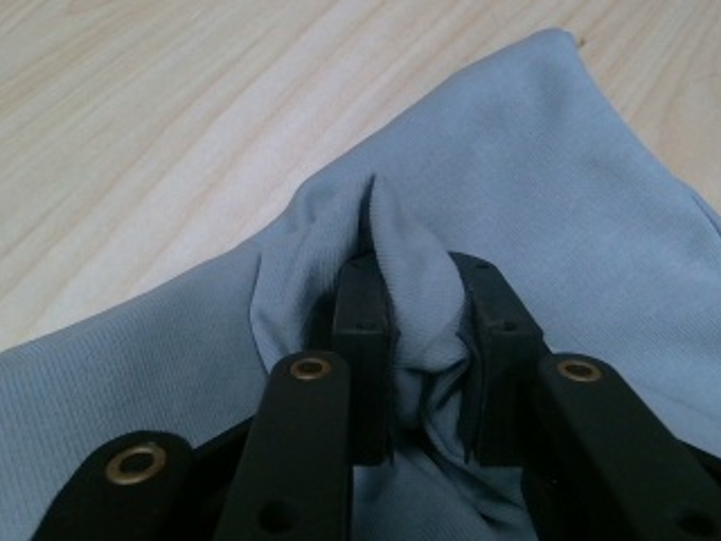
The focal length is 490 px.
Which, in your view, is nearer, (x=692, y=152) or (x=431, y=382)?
(x=431, y=382)

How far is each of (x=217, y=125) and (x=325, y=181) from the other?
48 mm

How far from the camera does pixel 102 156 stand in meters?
0.14

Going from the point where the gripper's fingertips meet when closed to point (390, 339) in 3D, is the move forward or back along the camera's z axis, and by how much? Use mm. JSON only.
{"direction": "back", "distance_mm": 32}

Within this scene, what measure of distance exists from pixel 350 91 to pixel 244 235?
0.182 feet

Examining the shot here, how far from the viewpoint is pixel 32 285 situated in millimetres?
131

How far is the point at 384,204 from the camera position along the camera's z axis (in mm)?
107

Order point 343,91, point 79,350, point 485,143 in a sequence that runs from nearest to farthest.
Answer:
point 79,350 < point 485,143 < point 343,91

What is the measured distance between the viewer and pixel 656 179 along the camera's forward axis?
0.12 m

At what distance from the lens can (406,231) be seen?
0.10 meters

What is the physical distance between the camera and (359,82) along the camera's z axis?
0.486ft

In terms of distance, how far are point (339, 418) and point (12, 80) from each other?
161mm

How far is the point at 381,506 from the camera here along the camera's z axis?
0.09 meters

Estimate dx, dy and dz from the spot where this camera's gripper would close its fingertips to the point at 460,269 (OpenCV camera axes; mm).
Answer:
(7, -8, -17)

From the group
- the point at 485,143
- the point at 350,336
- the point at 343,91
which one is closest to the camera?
the point at 350,336

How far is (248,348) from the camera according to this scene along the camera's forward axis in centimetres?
10.2

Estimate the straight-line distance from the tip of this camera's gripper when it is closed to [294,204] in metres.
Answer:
0.04

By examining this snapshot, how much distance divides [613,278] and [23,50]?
18.6 centimetres

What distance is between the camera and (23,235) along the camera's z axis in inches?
5.35

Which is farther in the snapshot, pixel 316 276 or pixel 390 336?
pixel 316 276

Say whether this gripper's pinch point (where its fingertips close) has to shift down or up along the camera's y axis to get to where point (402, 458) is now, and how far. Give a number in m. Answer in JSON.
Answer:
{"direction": "down", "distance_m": 0.028}

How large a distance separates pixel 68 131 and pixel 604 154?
152 millimetres

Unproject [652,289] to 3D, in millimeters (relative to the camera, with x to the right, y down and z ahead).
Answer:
(66, 4, 108)

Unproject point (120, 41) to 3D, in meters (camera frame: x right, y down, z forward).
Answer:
(-0.076, -0.073, 0.157)

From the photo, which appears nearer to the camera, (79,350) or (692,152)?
(79,350)

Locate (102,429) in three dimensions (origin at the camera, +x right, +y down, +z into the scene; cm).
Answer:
(-5.1, 3.1, 9.7)

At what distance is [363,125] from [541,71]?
52 millimetres
